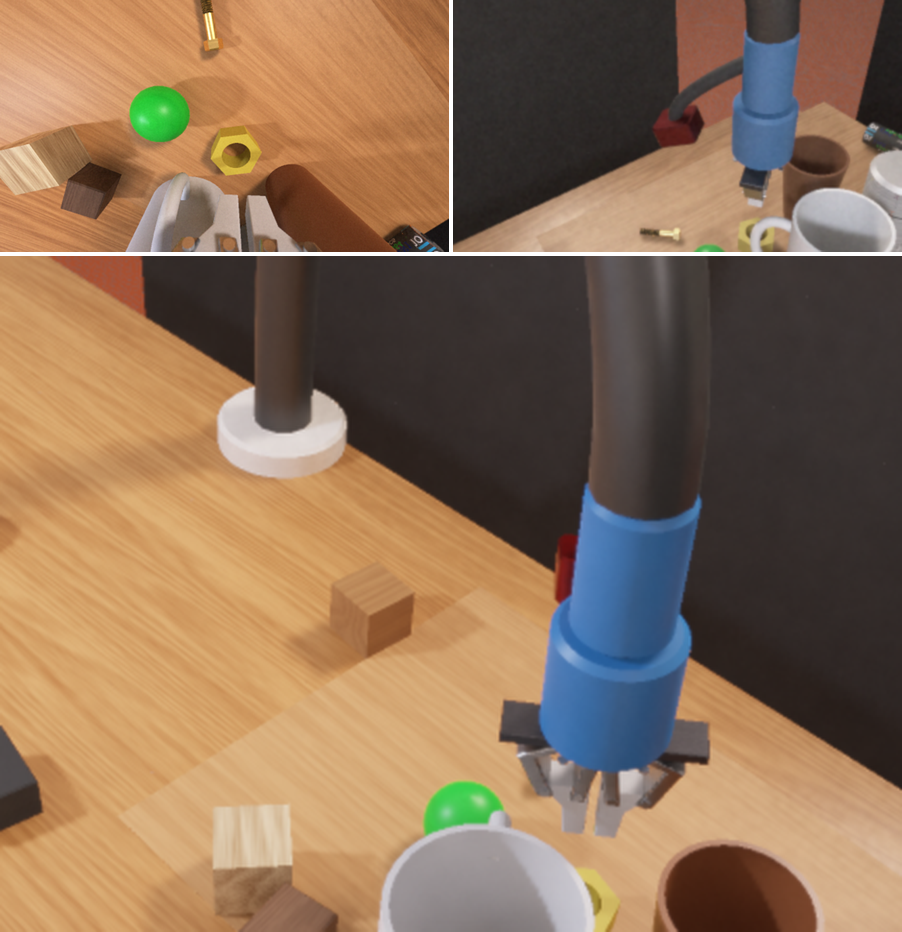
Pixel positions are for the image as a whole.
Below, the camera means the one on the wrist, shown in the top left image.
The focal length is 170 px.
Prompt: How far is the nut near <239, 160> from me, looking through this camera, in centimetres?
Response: 16.1

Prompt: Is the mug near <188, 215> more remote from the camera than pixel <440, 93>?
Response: no

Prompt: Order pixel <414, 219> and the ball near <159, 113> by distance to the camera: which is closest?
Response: ball near <159, 113>

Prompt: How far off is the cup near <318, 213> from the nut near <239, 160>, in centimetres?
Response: 7.3

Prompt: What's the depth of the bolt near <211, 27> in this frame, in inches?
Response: 4.7

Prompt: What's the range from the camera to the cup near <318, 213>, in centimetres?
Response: 11.2

